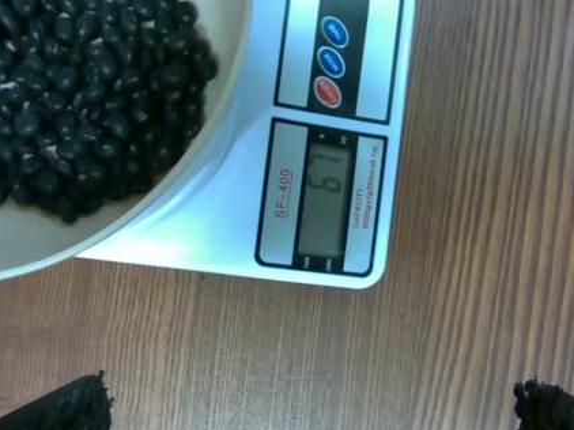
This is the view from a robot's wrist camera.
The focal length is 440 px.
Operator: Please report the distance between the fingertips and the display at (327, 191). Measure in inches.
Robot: roughly 4.9 inches
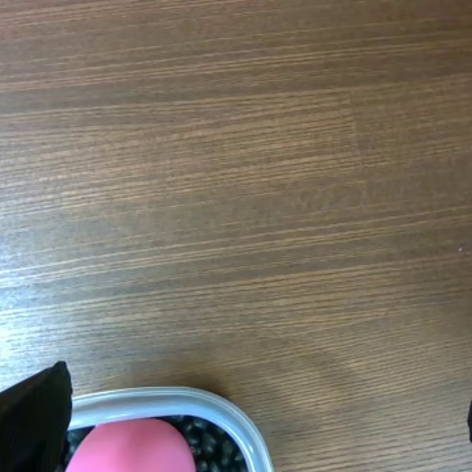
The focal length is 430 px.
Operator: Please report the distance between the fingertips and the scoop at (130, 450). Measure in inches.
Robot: roughly 5.6 inches
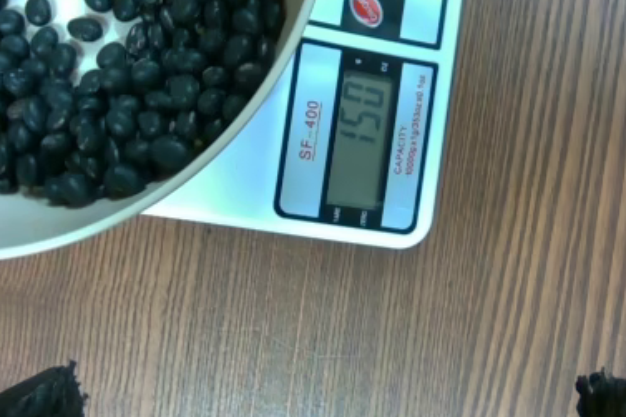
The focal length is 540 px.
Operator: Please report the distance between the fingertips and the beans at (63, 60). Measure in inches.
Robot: roughly 5.6 inches
